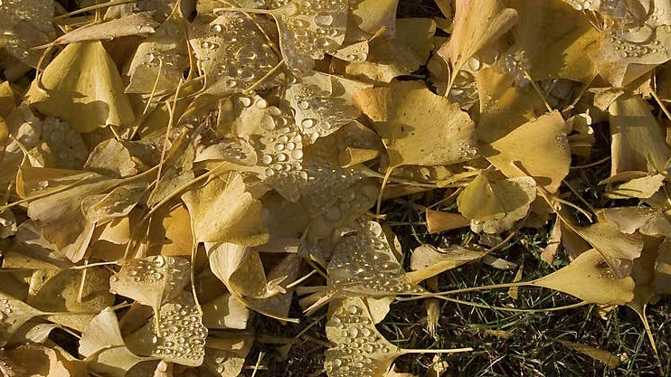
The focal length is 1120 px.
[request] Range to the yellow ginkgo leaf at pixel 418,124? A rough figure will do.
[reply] Looks like 52 centimeters.
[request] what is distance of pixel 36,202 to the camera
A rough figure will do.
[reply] About 51 centimeters.
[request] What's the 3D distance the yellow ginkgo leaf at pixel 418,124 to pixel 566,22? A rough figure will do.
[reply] I get 9 centimeters.
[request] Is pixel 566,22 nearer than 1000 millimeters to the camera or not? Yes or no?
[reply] yes
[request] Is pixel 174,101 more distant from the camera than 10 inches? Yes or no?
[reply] yes
